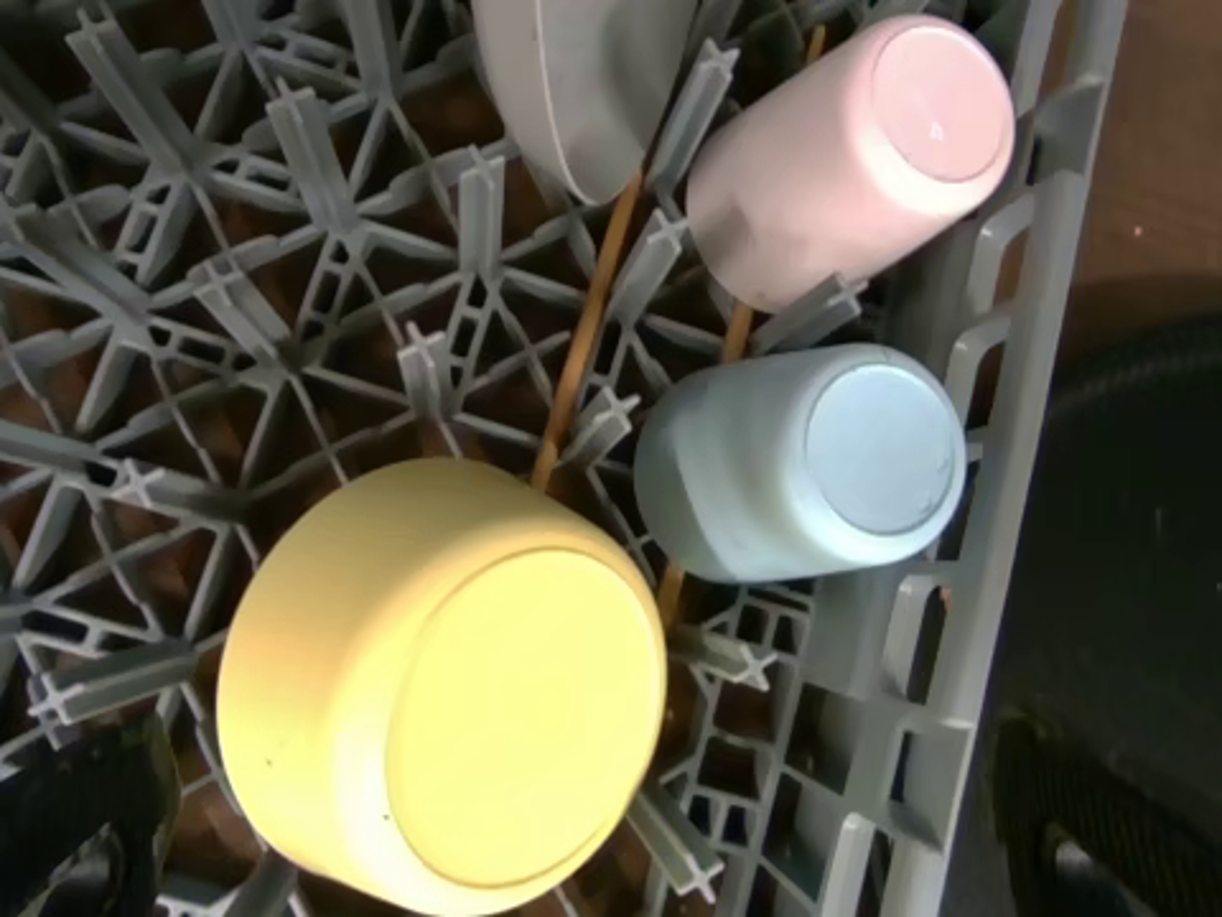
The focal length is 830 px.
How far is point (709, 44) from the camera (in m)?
0.233
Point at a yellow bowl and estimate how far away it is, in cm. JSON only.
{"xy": [441, 683], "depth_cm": 17.7}
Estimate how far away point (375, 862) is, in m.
0.172
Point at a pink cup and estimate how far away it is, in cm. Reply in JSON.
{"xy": [849, 166], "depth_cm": 22.4}
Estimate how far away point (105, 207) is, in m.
0.274
